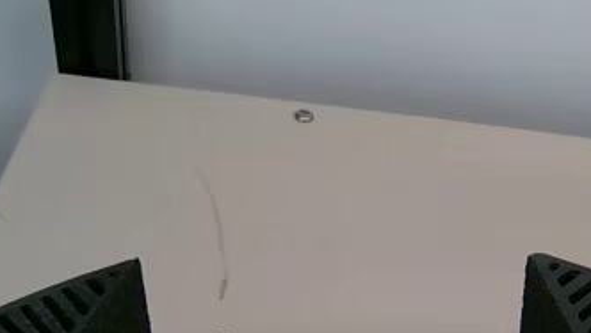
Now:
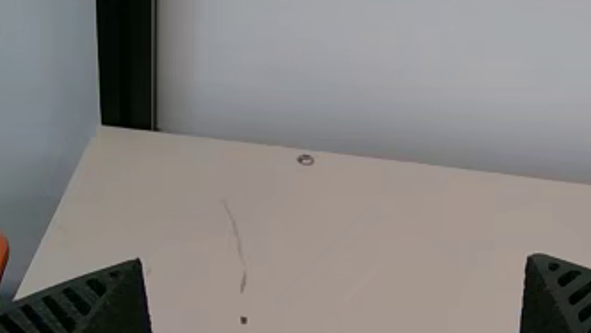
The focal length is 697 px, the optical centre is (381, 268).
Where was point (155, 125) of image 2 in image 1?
[124, 70]
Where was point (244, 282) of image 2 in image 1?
[226, 282]
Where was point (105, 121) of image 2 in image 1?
[62, 67]
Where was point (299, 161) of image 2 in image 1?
[296, 117]
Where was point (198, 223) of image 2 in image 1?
[171, 203]
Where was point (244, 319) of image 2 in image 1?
out of view
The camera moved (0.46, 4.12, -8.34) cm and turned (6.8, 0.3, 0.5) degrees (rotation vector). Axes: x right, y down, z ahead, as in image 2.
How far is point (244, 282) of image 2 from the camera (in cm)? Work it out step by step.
In image 1: (226, 282)
Lens distortion: small
Without the rotation = (226, 282) rotated by (-6.8, -0.3, -0.5) degrees = (221, 367)
Shift in y = 367 − 282 = 85 px
Pixels from centre = 367 − 268 = 99 px
Depth = (focal length × move down − pixels from centre × move ahead) / shift = (697 × 4.12 − 99 × (-8.34)) / 85 = (2871.64 − (-825.66)) / 85 = 3697.3 / 85 = 43.5 cm
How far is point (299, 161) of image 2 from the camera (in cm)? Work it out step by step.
In image 1: (296, 117)
Lens distortion: small
Without the rotation = (296, 117) rotated by (-6.8, -0.3, -0.5) degrees = (293, 202)
Shift in y = 202 − 161 = 41 px
Pixels from centre = 202 − 268 = -66 px
Depth = (focal length × move down − pixels from centre × move ahead) / shift = (697 × 4.12 − (-66) × (-8.34)) / 41 = (2871.64 − 550.44) / 41 = 2321.2 / 41 = 56.6 cm
